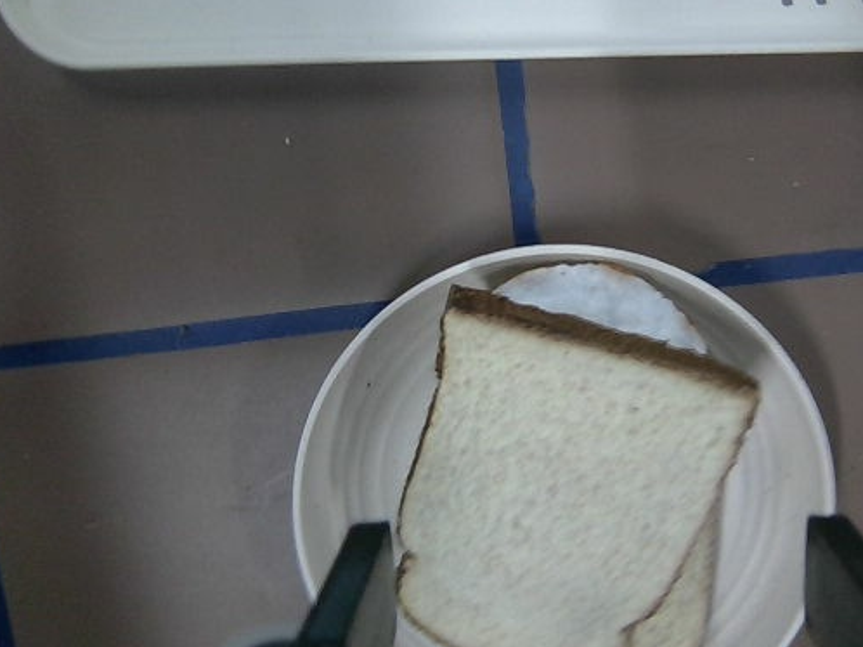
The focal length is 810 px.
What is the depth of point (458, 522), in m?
0.286
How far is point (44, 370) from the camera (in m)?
0.323
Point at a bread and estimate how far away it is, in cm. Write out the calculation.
Pixel: (579, 444)
Edge pixels: (419, 455), (696, 538)
Span in the image = √((696 − 419)² + (538 − 455)²) = 289 px
Real span ≈ 10.0 cm
Distance = focal length × real span ÷ span in the image = 810 × 10.0 ÷ 289 = 28.0 cm
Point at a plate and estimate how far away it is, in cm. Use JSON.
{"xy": [364, 424], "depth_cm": 31.3}
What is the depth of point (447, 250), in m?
0.313
